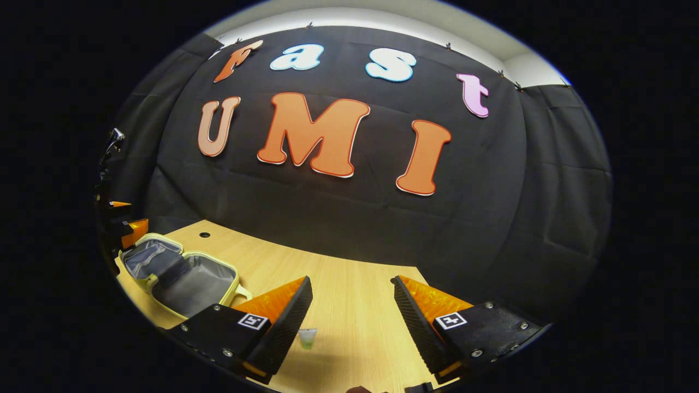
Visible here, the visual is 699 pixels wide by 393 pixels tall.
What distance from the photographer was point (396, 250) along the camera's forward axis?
0.682 meters

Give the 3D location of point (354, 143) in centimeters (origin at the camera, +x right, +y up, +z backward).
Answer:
(2.4, 25.6, -53.8)

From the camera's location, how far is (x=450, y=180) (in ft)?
1.894

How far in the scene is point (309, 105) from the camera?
1.612 ft

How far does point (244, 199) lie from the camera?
619 mm

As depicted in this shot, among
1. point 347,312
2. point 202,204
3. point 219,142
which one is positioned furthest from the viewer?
point 202,204

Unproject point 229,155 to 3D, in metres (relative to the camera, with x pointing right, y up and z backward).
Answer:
(-0.457, 0.253, -0.553)

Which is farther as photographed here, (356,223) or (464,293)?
(464,293)

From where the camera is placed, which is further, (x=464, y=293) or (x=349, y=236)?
(x=464, y=293)

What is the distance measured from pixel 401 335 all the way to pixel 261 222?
2.143 feet

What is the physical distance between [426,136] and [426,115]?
9.2cm

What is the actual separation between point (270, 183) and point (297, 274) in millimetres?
368

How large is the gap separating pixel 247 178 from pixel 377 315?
2.232 ft

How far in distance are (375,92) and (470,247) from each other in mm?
819

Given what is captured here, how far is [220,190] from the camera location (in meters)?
0.607

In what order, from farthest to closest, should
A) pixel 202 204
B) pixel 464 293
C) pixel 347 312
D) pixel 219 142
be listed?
pixel 464 293 → pixel 202 204 → pixel 219 142 → pixel 347 312

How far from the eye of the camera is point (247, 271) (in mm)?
489

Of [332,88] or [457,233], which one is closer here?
[332,88]

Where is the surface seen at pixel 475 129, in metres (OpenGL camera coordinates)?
(0.499, 0.374, -0.497)

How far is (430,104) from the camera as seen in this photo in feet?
1.569

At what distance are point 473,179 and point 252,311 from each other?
0.769 m

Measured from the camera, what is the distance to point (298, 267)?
0.597 metres

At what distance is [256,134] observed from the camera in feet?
1.724
